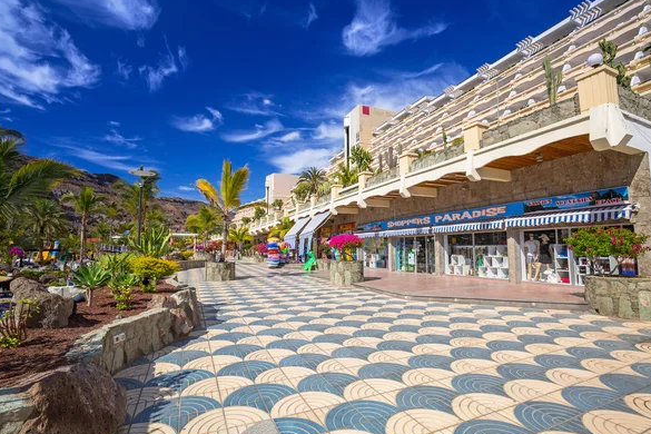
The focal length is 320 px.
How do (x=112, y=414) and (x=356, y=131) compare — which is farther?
(x=356, y=131)

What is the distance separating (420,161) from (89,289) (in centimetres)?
1302

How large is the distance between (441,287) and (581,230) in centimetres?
469

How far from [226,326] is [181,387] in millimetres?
2736

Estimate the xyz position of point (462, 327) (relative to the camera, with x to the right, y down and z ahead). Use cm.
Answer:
(254, 205, 596)

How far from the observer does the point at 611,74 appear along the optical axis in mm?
8075

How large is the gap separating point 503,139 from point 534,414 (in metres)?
10.0

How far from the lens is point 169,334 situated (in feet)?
16.9

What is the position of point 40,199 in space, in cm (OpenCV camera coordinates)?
(-493, -30, 557)

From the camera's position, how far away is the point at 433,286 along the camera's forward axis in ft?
37.3

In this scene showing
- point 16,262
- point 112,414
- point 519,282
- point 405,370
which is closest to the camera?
point 112,414

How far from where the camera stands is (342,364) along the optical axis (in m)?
4.10

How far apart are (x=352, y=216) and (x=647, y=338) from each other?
1982 cm

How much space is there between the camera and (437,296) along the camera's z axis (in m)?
9.07

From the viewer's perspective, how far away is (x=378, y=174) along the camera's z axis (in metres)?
17.9

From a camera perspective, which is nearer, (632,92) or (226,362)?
(226,362)

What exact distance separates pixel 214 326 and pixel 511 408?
503 cm

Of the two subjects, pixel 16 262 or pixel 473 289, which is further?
pixel 16 262

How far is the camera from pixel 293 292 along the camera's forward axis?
11.0 m

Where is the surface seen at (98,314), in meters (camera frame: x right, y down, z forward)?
(-3.77, 1.62, 5.35)

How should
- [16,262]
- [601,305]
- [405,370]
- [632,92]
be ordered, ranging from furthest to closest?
[16,262] → [632,92] → [601,305] → [405,370]

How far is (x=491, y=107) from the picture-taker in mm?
41040

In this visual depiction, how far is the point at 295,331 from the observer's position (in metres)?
5.79
